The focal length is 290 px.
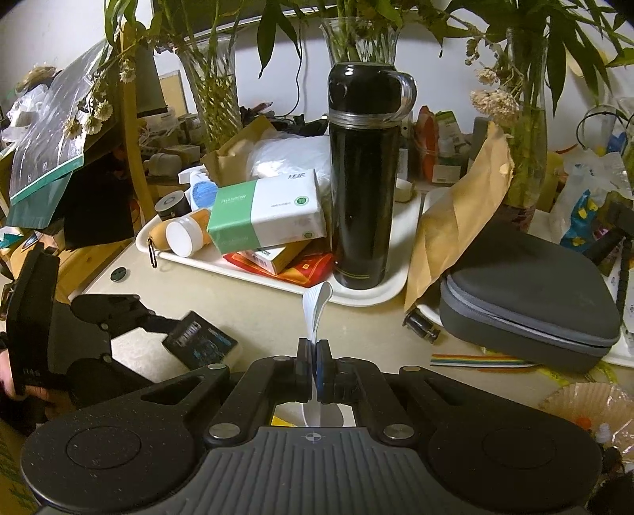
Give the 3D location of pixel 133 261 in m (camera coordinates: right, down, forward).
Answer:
(-0.288, -0.022, 0.415)

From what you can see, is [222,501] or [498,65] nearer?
[222,501]

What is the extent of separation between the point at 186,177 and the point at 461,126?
714 mm

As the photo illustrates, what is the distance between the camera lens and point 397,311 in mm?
314

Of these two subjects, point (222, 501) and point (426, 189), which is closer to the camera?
point (222, 501)

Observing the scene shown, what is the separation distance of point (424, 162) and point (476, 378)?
52.3cm

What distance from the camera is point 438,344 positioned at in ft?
0.91

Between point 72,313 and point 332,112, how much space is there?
284mm

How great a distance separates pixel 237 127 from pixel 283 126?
25.6cm

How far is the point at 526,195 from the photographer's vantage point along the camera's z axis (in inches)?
12.33

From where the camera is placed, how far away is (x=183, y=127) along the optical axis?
3.003 feet

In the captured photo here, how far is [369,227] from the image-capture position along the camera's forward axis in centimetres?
28.4

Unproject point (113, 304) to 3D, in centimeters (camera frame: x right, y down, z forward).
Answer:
(-19.5, 2.8, 24.2)

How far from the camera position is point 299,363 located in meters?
0.10

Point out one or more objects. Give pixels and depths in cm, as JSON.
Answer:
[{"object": "grey zip case", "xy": [527, 293], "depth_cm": 21.2}, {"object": "white-capped bottle", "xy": [182, 238], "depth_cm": 36.1}, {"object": "brown paper bag", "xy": [456, 222], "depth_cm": 26.0}, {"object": "green-and-white tissue pack", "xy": [266, 214], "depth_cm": 31.1}, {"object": "white tray", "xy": [380, 293], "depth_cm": 31.6}, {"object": "white ribbon-like strip", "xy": [317, 305], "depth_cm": 15.2}]

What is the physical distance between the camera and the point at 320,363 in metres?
0.10

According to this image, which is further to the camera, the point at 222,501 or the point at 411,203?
the point at 411,203

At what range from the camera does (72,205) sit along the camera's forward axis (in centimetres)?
47.0
